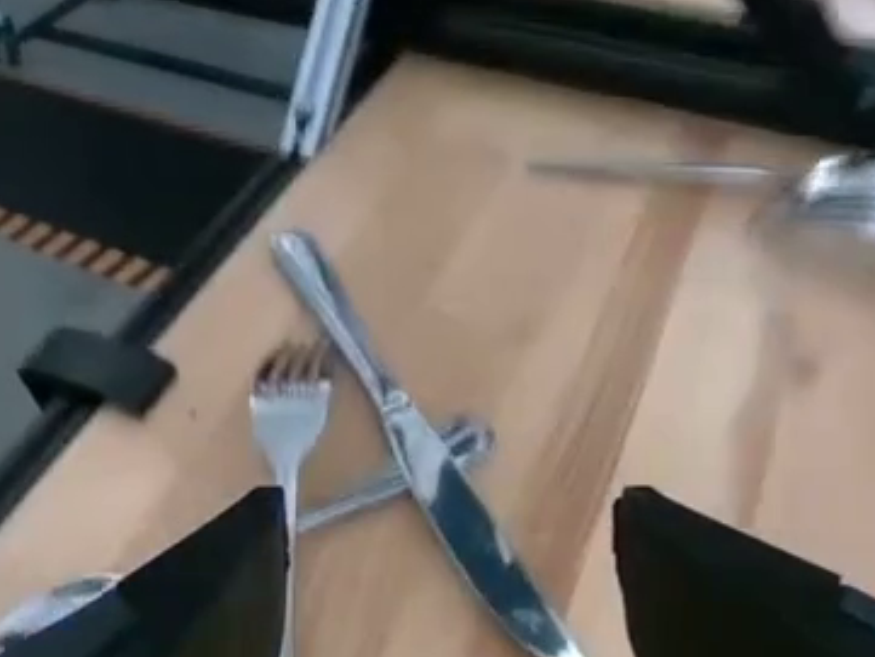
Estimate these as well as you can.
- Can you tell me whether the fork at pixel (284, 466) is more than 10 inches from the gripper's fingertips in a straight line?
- No.
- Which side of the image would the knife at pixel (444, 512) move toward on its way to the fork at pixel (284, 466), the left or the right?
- Left.
